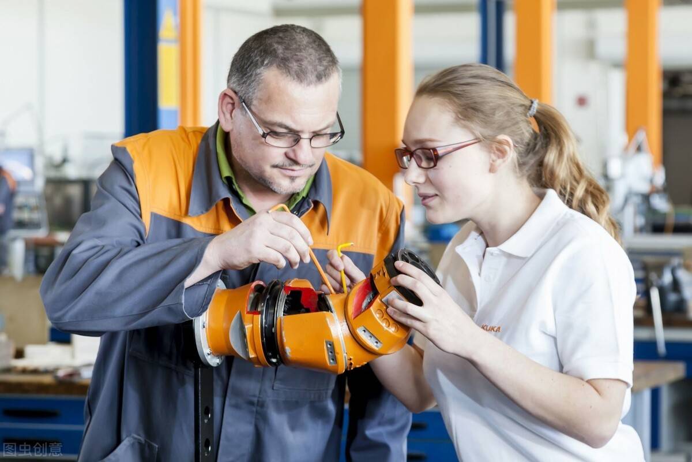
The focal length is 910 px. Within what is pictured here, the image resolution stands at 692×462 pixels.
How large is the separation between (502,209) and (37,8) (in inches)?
363

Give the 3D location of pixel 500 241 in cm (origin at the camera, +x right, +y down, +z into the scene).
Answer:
(30, 2, 174)

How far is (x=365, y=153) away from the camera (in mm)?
6477

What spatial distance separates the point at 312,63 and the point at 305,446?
0.75 m

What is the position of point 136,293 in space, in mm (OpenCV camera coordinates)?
(-359, 107, 1562)

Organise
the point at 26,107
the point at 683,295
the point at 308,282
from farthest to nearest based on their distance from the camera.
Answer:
the point at 26,107 > the point at 683,295 > the point at 308,282

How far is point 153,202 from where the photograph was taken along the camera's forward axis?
1.77 meters

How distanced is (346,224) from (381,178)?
4752 millimetres

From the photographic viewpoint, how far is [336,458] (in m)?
1.93

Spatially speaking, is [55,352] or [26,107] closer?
[55,352]

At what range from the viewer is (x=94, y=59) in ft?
34.8

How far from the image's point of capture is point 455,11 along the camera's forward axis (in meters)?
14.2

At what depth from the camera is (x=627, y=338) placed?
150 centimetres

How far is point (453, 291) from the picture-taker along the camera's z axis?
1829 mm

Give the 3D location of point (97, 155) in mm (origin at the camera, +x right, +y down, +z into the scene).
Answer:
(-2780, -841, 10180)

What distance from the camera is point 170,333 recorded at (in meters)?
1.78

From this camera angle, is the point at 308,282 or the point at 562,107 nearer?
the point at 308,282

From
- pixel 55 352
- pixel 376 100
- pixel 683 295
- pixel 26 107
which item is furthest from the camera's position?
pixel 26 107

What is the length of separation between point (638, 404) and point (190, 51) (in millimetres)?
5697

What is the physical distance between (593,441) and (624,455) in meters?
0.15

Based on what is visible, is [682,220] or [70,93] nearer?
[682,220]

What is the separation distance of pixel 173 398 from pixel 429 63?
495 inches

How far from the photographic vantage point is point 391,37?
20.3 feet
